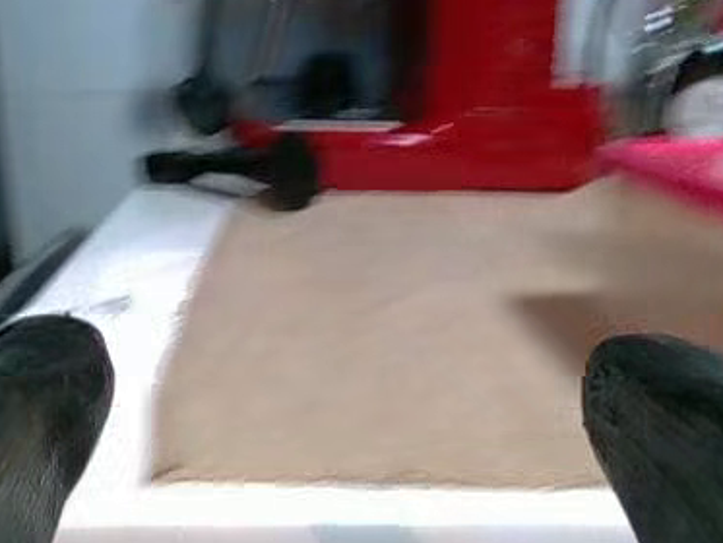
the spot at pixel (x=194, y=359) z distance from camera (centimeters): 25.0
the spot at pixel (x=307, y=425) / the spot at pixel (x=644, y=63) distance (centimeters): 50.8
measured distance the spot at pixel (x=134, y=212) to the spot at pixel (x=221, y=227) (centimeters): 6.6
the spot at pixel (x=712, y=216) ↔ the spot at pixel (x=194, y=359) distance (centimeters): 15.3
